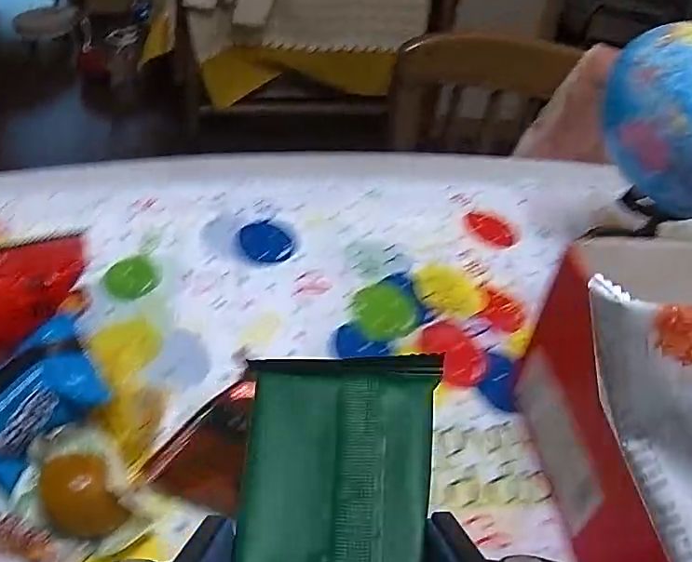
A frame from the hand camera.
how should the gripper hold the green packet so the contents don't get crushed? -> gently, with light even pressure
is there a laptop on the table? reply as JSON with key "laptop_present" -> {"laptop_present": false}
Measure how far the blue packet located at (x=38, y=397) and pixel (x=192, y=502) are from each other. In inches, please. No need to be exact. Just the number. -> 3
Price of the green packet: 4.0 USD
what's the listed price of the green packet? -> The green packet is listed at 4.0 USD.
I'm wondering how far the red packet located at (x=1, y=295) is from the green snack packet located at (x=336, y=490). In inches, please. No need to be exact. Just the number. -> 10
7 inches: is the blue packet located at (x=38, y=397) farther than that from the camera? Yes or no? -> yes
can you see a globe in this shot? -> yes, at the right
